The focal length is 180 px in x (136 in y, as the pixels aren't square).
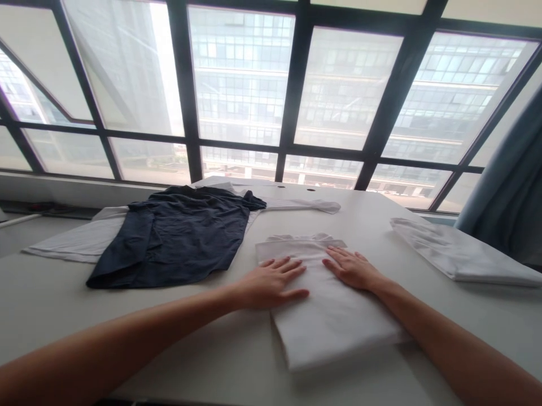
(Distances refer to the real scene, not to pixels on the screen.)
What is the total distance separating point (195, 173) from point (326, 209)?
1.52 meters

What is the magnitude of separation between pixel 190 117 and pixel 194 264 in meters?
1.69

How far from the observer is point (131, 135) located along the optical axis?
5.693ft

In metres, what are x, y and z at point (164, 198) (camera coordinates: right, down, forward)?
(-0.423, -0.024, 0.767)

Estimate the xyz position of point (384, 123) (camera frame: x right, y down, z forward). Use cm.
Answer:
(94.2, -88.1, 143.0)

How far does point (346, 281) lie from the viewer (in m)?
0.35

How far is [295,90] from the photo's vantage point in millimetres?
1402

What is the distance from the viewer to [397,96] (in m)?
1.33

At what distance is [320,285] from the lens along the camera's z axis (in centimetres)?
34.5

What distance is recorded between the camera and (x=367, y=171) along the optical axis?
1617 millimetres

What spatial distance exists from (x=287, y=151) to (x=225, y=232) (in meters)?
1.30

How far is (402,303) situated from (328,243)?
0.24 m

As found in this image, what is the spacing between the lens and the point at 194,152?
68.32 inches

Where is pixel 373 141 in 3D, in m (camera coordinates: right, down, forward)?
(0.900, -0.709, 1.507)

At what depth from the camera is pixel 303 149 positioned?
1611 mm

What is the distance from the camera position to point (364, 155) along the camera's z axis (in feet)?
5.12

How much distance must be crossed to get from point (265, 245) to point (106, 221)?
49.2 centimetres

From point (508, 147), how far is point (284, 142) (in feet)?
6.30
